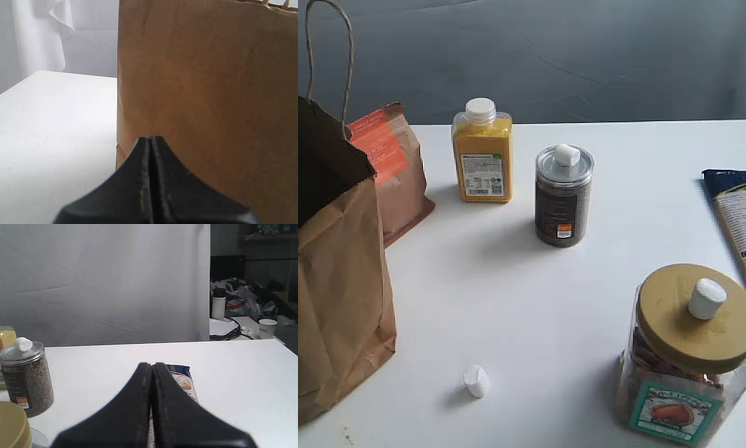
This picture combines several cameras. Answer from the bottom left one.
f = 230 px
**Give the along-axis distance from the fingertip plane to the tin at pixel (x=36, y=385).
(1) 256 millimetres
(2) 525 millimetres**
1

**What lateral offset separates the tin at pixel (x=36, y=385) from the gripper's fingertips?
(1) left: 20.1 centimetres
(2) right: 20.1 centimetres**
1

